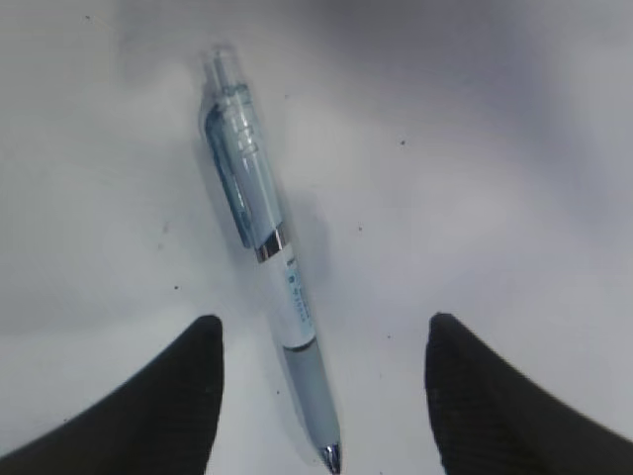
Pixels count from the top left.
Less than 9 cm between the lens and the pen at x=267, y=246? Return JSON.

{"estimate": false}

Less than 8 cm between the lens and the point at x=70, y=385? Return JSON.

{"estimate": false}

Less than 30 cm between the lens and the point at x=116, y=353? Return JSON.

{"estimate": true}

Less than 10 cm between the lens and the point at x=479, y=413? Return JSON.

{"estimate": true}

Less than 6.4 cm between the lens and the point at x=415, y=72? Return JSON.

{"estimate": false}

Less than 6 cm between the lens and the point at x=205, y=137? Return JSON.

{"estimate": false}

